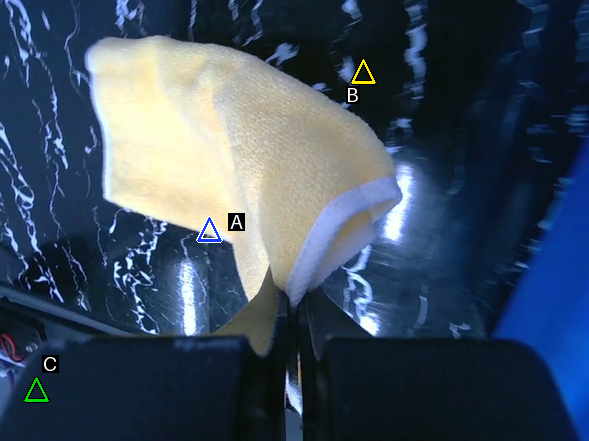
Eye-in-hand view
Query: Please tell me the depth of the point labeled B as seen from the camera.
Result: about 8.3 inches
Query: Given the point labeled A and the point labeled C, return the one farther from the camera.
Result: the point labeled A
